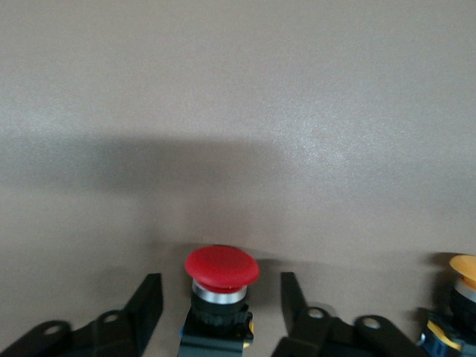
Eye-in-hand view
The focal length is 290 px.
Prompt: Give the sideways, vertical and forward/back distances from the fingertips to the red-capped button at (224, 269). [centimetres]
Response: right: 0.3; up: 1.6; back: 1.7

